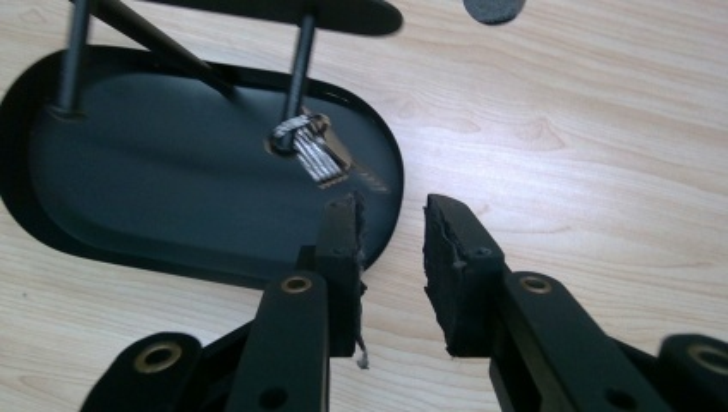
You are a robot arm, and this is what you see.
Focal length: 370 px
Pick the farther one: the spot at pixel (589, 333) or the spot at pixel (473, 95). the spot at pixel (473, 95)
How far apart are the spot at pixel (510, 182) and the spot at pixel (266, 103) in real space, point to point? 19.8 cm
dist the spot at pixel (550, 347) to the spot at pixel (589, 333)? 0.8 cm
